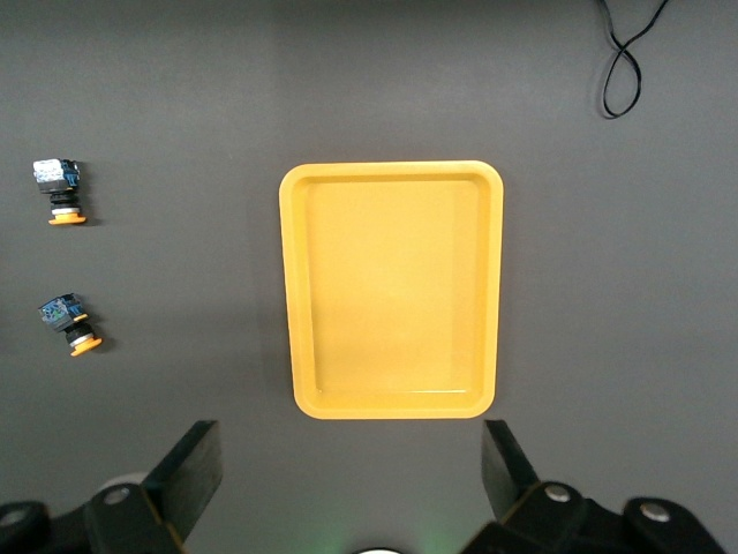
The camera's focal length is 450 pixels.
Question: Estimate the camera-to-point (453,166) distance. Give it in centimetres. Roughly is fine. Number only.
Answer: 52

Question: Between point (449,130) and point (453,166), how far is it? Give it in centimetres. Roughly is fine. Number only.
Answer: 5

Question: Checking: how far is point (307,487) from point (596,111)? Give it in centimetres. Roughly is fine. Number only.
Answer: 64

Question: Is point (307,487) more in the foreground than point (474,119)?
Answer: no

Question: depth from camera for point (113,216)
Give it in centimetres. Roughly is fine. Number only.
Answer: 57

